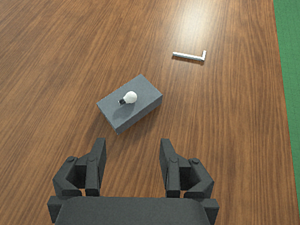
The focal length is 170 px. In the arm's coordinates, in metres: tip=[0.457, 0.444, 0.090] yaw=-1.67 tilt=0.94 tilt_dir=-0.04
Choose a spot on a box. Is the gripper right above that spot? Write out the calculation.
Box: at (129, 110)
Spot straight below the gripper: (140, 172)
Error right in the image ≈ -0.017 m
Error up in the image ≈ 0.104 m
Image right, in the arm's axes = (cos(yaw), sin(yaw)) = (cos(-1.67), sin(-1.67)) = (-0.099, -0.995)
Image up, in the arm's axes = (-sin(yaw), cos(yaw)) = (0.995, -0.099)
Move = error right × image right + error up × image up = -0.017 × (-0.099, -0.995) + 0.104 × (0.995, -0.099) = (0.105, 0.007) m
Goal = tip + move = (0.457, 0.444) + (0.105, 0.007) = (0.562, 0.451) m
Distance to move = √(0.105² + 0.007²) = 0.105 m
Lined up (within 0.02 m)? 0.105 ≥ 0.02, so no
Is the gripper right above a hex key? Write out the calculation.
Hex key: at (191, 56)
Spot straight below the gripper: (140, 172)
Error right in the image ≈ 0.125 m
Error up in the image ≈ 0.254 m
Image right, in the arm's axes = (cos(yaw), sin(yaw)) = (cos(-1.67), sin(-1.67)) = (-0.099, -0.995)
Image up, in the arm's axes = (-sin(yaw), cos(yaw)) = (0.995, -0.099)
Move = error right × image right + error up × image up = 0.125 × (-0.099, -0.995) + 0.254 × (0.995, -0.099) = (0.240, -0.150) m
Goal = tip + move = (0.457, 0.444) + (0.240, -0.150) = (0.697, 0.294) m
Distance to move = √(0.240² + (-0.150)²) = 0.283 m
Lined up (within 0.02 m)? 0.283 ≥ 0.02, so no
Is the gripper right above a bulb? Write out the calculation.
Bulb: at (128, 99)
Spot straight below the gripper: (140, 172)
Error right in the image ≈ -0.018 m
Error up in the image ≈ 0.118 m
Image right, in the arm's axes = (cos(yaw), sin(yaw)) = (cos(-1.67), sin(-1.67)) = (-0.099, -0.995)
Image up, in the arm's axes = (-sin(yaw), cos(yaw)) = (0.995, -0.099)
Move = error right × image right + error up × image up = -0.018 × (-0.099, -0.995) + 0.118 × (0.995, -0.099) = (0.119, 0.006) m
Goal = tip + move = (0.457, 0.444) + (0.119, 0.006) = (0.576, 0.450) m
Distance to move = √(0.119² + 0.006²) = 0.119 m
Lined up (within 0.02 m)? 0.119 ≥ 0.02, so no
